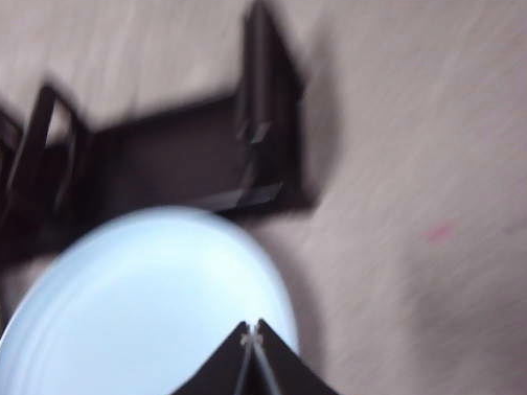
[request] Which of the image's two halves, right or left, should you print if you want the part of the plate rack at (172, 165) in the print?
[reply] left
[request] Does the plate rack at (172, 165) appear somewhere other than right of the photo's centre?
[reply] yes
